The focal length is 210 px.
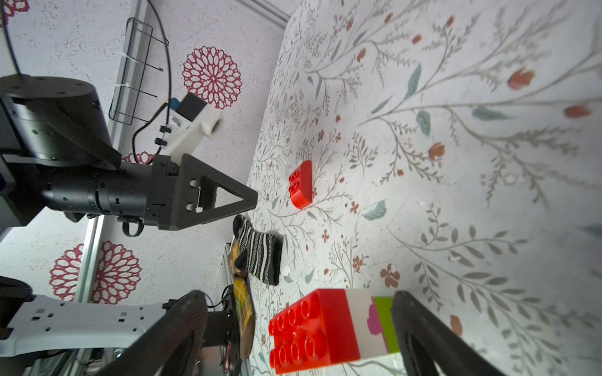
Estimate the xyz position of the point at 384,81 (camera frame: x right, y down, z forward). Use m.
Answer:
(0.088, -0.097, 0.215)

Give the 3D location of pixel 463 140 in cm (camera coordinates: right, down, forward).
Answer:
(10.8, -2.7, 13.8)

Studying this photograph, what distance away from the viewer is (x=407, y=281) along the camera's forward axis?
15.3 cm

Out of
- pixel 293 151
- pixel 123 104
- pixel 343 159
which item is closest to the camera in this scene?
pixel 343 159

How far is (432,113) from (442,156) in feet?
0.115

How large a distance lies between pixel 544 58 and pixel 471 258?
0.107 metres

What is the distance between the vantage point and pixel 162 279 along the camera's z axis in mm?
728

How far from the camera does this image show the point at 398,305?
9.1 cm

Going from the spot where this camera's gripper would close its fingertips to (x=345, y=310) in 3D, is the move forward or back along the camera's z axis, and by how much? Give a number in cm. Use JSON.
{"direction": "forward", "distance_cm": 2.2}

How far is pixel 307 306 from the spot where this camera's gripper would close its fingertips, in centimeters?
2.7

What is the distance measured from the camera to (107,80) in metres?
0.569

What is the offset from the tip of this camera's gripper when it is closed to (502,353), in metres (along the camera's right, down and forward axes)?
(0.099, 0.027, 0.008)

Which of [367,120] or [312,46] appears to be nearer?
[367,120]

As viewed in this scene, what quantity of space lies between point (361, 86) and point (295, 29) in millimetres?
401

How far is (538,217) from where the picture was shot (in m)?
0.102

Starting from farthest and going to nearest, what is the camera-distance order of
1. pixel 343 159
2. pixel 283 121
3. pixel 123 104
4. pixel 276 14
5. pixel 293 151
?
pixel 276 14 > pixel 123 104 > pixel 283 121 > pixel 293 151 > pixel 343 159

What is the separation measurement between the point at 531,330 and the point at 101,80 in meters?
0.853

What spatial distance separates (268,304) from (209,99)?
1.960ft

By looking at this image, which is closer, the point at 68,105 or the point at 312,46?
the point at 68,105

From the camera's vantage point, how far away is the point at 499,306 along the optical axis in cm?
10.7

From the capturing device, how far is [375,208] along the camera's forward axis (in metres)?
0.192

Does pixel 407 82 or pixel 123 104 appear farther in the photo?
pixel 123 104

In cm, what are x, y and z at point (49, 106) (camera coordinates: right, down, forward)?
(-18.5, -5.4, 15.6)

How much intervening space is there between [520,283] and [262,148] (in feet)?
1.832

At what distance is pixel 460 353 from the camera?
6.1 centimetres

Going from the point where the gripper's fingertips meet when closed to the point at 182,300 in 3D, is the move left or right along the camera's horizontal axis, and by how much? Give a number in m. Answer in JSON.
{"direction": "left", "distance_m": 0.047}

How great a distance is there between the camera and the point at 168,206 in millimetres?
189
